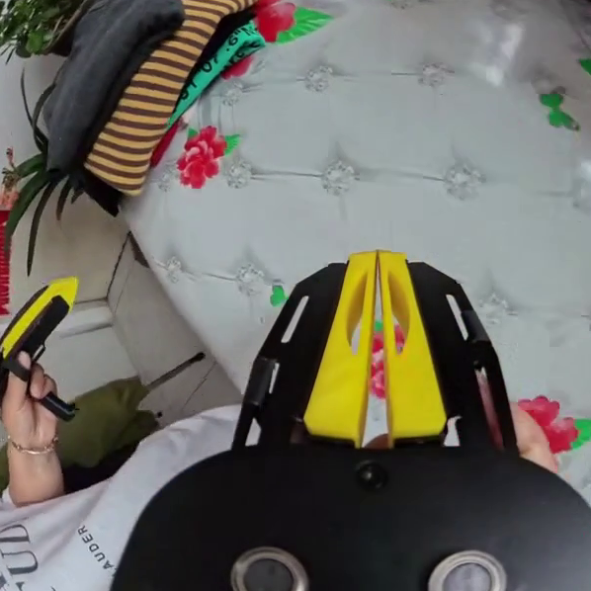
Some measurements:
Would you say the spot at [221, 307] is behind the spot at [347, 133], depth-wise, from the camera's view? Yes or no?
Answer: Yes.
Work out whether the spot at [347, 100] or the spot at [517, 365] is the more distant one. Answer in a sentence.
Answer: In terms of distance to the camera, between the spot at [347, 100] and the spot at [517, 365] the larger belongs to the spot at [347, 100].
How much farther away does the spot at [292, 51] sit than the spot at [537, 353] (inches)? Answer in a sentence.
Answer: The additional distance from the camera to the spot at [292, 51], beyond the spot at [537, 353], is 2.8 inches.
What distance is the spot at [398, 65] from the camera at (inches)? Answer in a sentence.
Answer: Relative to the camera, the spot at [398, 65] sits at a depth of 9.0 inches.
